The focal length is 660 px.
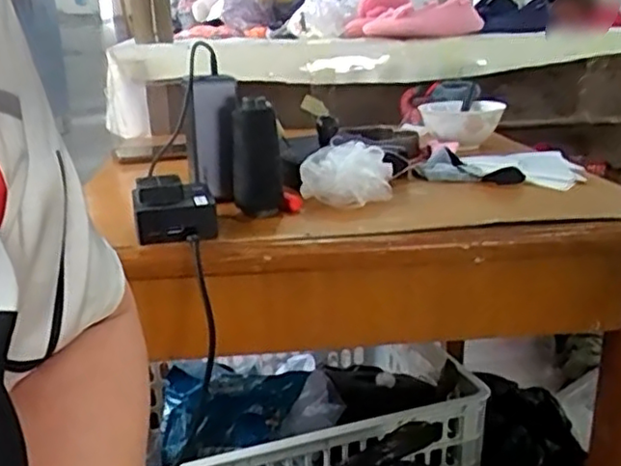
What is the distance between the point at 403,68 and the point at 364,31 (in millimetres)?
102

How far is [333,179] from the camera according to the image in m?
0.672

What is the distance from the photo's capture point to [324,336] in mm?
624

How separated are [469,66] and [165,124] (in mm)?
573

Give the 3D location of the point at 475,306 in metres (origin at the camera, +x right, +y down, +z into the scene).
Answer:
(0.157, 0.069, 0.629)

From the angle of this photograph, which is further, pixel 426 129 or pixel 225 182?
pixel 426 129

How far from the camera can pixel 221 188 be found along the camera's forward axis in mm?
695

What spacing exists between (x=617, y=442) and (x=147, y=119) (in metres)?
0.869

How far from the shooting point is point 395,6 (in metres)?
1.281

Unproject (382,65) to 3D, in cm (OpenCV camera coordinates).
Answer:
(13.1, -30.7, 122.6)

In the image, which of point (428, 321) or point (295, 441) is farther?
point (295, 441)

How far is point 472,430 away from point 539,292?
0.340 metres

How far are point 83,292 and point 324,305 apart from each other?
31.7cm

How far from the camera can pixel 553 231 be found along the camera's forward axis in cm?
61.6

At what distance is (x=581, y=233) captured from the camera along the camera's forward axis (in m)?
0.608

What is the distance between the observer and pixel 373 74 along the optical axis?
3.993 ft

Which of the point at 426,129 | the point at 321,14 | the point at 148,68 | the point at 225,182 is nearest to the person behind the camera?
the point at 225,182

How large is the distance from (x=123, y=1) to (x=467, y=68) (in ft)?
2.093

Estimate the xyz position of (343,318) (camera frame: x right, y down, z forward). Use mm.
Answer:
(31, 80, 618)

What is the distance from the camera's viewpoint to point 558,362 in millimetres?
1380

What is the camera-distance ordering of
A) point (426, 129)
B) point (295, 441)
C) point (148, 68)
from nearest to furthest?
1. point (295, 441)
2. point (426, 129)
3. point (148, 68)

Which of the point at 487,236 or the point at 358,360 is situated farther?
the point at 358,360

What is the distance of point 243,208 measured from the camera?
656 mm
